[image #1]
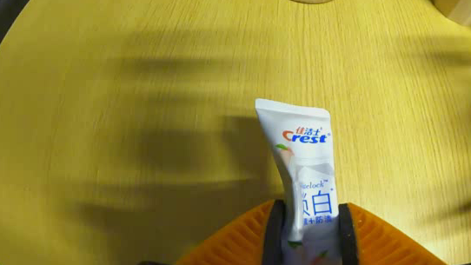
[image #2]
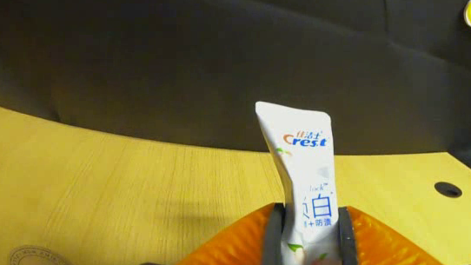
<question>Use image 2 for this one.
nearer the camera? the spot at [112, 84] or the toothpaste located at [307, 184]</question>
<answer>The toothpaste located at [307, 184], by the look of it.</answer>
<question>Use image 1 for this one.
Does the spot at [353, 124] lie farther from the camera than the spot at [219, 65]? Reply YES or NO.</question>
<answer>NO</answer>
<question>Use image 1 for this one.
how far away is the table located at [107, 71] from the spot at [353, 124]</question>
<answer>It comes to 23.1 cm.</answer>
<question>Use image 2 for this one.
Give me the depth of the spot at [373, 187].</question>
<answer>Maybe 38.0 cm.</answer>
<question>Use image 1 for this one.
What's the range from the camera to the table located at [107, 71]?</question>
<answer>I'd estimate 24.6 cm.</answer>
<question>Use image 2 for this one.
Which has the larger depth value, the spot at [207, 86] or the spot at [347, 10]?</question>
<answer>Probably the spot at [207, 86].</answer>
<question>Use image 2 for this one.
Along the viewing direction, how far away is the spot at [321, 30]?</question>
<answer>Maybe 29.2 cm.</answer>
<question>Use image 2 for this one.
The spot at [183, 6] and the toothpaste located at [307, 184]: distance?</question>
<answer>24.8 cm or so.</answer>
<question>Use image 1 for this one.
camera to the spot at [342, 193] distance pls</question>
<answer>Roughly 18.7 cm.</answer>
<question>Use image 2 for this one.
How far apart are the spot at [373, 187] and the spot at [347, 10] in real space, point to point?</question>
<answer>They're about 29.5 cm apart.</answer>
